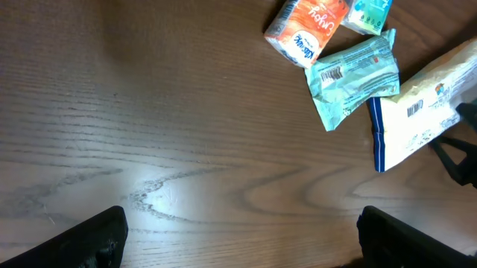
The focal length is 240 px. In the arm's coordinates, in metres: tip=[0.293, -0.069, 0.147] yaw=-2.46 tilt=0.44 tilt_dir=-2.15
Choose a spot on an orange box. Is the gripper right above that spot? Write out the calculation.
Orange box: at (307, 21)
Going straight down, the gripper lands at: (172, 121)
Offset right in the picture ≈ 0.121 m
Offset up in the picture ≈ 0.090 m
Picture right, in the arm's axes = (cos(yaw), sin(yaw)) = (cos(-2.46), sin(-2.46)) = (-0.777, -0.630)
Picture up, in the arm's axes = (-sin(yaw), cos(yaw)) = (0.630, -0.777)
Move = offset right * picture right + offset up * picture up = 0.121 * (-0.777, -0.630) + 0.090 * (0.630, -0.777) = (-0.037, -0.146) m
Target = tip + move = (0.293, -0.069) + (-0.037, -0.146) = (0.256, -0.215) m
Length of the move = sqrt((-0.037)^2 + (-0.146)^2) = 0.151 m
Lined up (within 0.02 m)? 0.151 >= 0.02, so no
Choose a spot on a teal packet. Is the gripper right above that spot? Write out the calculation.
Teal packet: at (353, 75)
Going straight down, the gripper lands at: (172, 121)
Offset right in the picture ≈ 0.189 m
Offset up in the picture ≈ 0.041 m
Picture right, in the arm's axes = (cos(yaw), sin(yaw)) = (cos(-2.46), sin(-2.46)) = (-0.777, -0.630)
Picture up, in the arm's axes = (-sin(yaw), cos(yaw)) = (0.630, -0.777)
Move = offset right * picture right + offset up * picture up = 0.189 * (-0.777, -0.630) + 0.041 * (0.630, -0.777) = (-0.121, -0.151) m
Target = tip + move = (0.293, -0.069) + (-0.121, -0.151) = (0.172, -0.220) m
Length of the move = sqrt((-0.121)^2 + (-0.151)^2) = 0.193 m
Lined up (within 0.02 m)? 0.193 >= 0.02, so no
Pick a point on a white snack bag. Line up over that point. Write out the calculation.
White snack bag: at (413, 115)
Going straight down, the gripper lands at: (172, 121)
Offset right in the picture ≈ 0.300 m
Offset up in the picture ≈ -0.011 m (as if seen from straight overhead; perspective puts the point's pixel above the landing spot)
Picture right, in the arm's axes = (cos(yaw), sin(yaw)) = (cos(-2.46), sin(-2.46)) = (-0.777, -0.630)
Picture up, in the arm's axes = (-sin(yaw), cos(yaw)) = (0.630, -0.777)
Move = offset right * picture right + offset up * picture up = 0.300 * (-0.777, -0.630) + (-0.011) * (0.630, -0.777) = (-0.240, -0.180) m
Target = tip + move = (0.293, -0.069) + (-0.240, -0.180) = (0.053, -0.249) m
Length of the move = sqrt((-0.240)^2 + (-0.180)^2) = 0.300 m
Lined up to begin with (within 0.02 m)? 0.300 >= 0.02, so no
